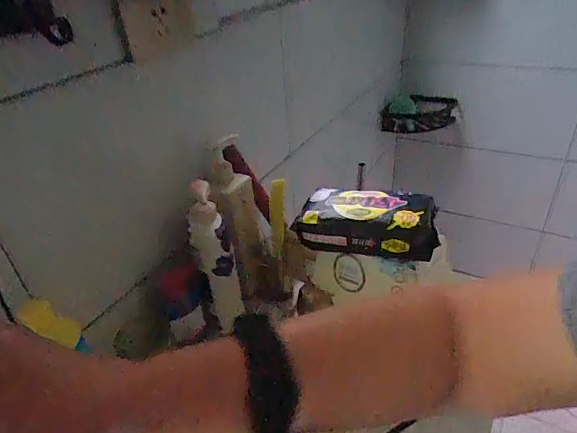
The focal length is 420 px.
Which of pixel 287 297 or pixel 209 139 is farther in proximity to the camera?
pixel 287 297

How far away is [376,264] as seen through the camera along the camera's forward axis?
54.9 centimetres

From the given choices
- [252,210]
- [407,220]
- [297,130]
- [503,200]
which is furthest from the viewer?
[297,130]

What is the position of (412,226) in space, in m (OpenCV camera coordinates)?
(0.152, 0.012, 0.513)

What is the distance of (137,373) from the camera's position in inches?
8.59

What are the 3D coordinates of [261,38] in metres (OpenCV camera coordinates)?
(-0.049, -0.329, 0.777)

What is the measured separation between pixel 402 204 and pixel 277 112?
44.3 cm

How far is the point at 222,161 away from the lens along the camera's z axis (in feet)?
2.11

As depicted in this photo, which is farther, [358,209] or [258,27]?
[258,27]

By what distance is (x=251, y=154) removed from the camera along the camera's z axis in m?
1.04

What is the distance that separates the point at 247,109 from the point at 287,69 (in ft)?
0.49

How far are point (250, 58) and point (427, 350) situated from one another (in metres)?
0.71

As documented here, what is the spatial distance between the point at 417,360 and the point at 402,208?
0.29m

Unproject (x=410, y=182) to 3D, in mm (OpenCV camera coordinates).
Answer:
(309, -87, 1067)

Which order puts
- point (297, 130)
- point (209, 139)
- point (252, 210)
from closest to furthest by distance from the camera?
point (209, 139), point (252, 210), point (297, 130)

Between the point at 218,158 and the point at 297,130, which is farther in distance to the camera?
the point at 297,130

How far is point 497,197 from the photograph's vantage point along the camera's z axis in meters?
0.79

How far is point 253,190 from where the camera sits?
691 millimetres

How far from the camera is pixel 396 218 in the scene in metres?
0.52

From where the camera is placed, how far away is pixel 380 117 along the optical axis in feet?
2.83

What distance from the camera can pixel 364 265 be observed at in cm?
56.5

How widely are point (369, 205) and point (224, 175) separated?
9.13 inches

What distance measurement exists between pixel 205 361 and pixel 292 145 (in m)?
0.79
